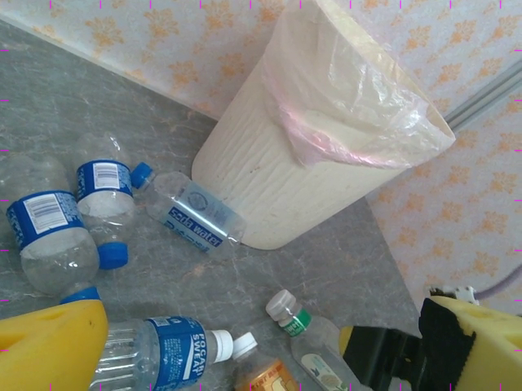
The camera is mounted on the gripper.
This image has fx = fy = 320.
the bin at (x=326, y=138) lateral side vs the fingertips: right
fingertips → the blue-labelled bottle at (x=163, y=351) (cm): 21.3
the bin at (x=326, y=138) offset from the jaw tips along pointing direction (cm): 26.3
